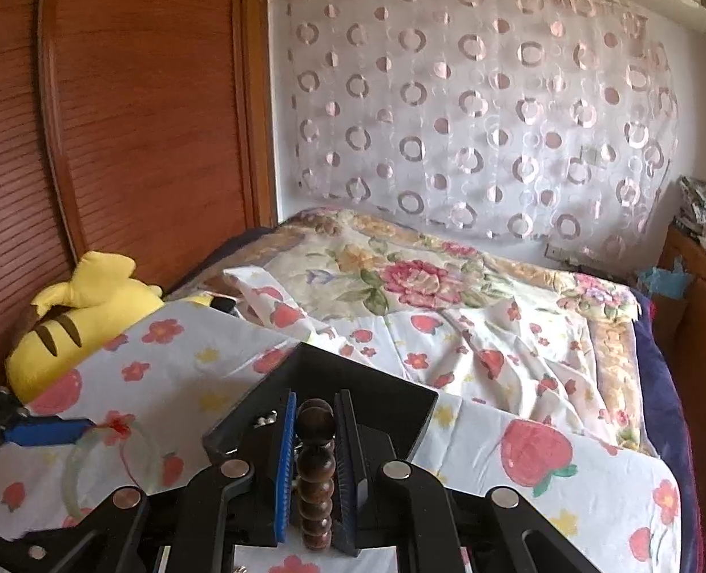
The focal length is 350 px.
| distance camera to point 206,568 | 4.3 cm |
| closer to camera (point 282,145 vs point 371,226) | point 371,226 |
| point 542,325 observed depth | 88.6 cm |
